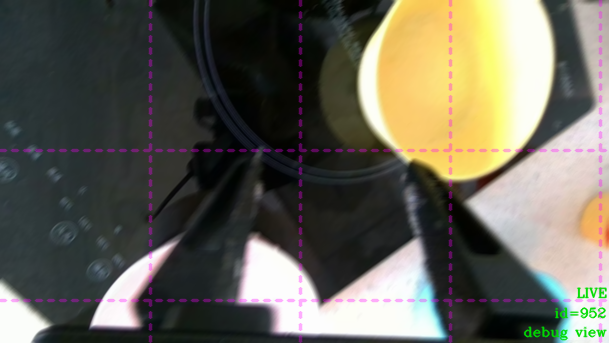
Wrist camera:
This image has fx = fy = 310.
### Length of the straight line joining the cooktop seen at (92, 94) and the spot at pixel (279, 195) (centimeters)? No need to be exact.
12

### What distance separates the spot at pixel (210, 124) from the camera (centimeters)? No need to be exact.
19

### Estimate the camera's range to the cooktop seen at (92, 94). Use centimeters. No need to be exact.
17

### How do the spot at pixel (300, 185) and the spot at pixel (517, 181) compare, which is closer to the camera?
spot at pixel (300, 185)

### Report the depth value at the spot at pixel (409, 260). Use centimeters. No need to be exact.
24

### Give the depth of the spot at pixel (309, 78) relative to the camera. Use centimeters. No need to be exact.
20

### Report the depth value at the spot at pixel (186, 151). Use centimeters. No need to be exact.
19

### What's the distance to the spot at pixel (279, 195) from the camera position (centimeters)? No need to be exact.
21

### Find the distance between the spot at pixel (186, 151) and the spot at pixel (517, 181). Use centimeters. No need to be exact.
26

